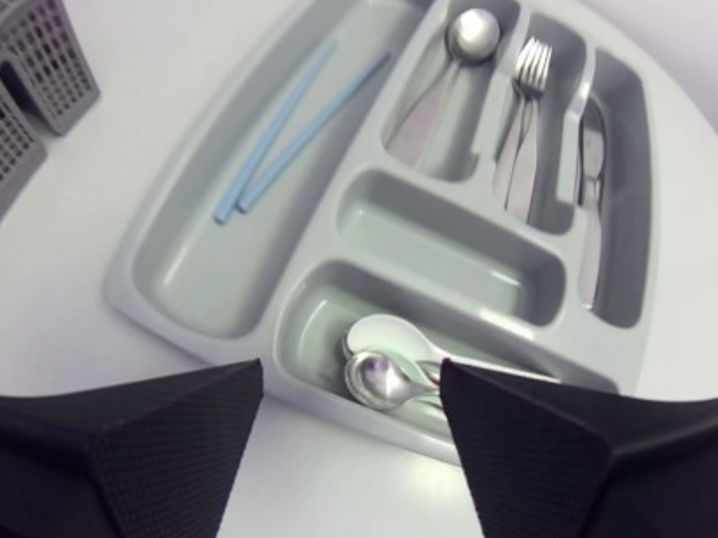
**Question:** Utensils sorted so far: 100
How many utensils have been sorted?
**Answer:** 100 utensils

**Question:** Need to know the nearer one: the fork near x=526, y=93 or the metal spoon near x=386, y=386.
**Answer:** The metal spoon.

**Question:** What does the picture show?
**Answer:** A grey cutlery tray holding assorted utensils sits on a white surface, with dark gripper fingers in the foreground.

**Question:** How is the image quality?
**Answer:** Bright but slightly blurry

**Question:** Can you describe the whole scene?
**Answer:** A grey divided tray on a white surface holds spoons, forks, other metal cutlery and two thin blue sticks in separate compartments. Two dark gripper fingers reach in from the bottom, and part of a grey perforated container is visible at the upper left.

